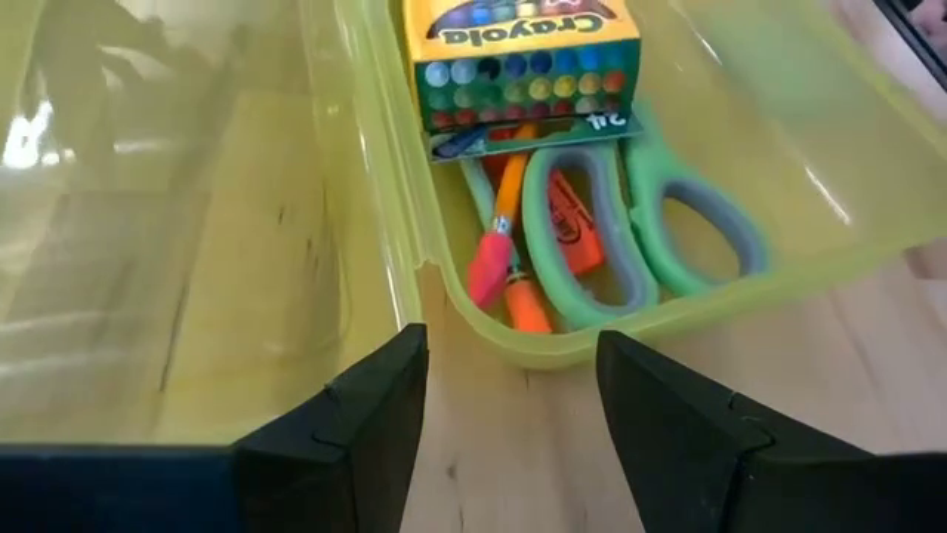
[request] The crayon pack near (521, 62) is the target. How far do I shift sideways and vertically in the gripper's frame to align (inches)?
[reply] right 0.1, up 2.6
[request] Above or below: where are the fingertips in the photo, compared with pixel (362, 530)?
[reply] above
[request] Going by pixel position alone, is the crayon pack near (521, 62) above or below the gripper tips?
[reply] above
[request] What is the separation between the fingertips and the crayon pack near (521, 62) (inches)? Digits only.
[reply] 3.7
